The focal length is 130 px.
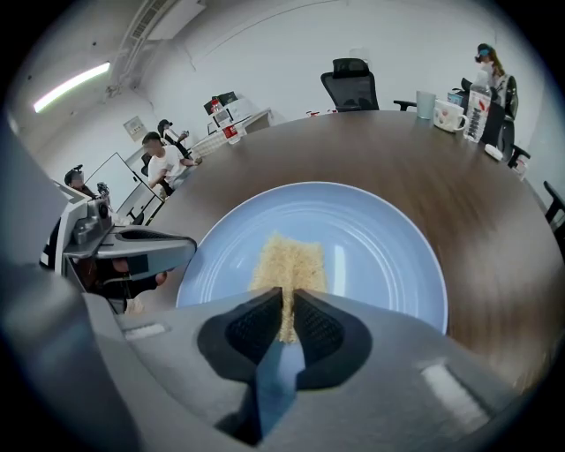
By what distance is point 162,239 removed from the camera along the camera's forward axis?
0.390 feet

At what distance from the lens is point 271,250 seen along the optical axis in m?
0.13

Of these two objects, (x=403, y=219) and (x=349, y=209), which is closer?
(x=403, y=219)

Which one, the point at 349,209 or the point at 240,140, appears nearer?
the point at 349,209

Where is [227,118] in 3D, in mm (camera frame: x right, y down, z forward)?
(-277, -501, 536)

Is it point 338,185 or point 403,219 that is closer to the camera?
point 403,219

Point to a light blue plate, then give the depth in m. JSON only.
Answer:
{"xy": [380, 248], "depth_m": 0.112}

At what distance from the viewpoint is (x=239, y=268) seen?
154mm

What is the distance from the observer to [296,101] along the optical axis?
187.8 cm

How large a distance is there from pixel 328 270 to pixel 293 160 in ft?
0.84

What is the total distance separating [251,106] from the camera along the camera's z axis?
2.08 metres

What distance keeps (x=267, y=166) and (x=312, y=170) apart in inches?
4.93

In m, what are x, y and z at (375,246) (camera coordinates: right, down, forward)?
(0.090, 0.026, 0.115)

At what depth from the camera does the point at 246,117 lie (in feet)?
5.15

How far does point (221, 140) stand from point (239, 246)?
82.67 inches

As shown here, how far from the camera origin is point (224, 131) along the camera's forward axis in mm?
570

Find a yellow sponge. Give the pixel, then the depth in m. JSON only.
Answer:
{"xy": [287, 260], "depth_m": 0.122}

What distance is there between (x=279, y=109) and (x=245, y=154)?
241.5 cm

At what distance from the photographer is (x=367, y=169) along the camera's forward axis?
0.20m
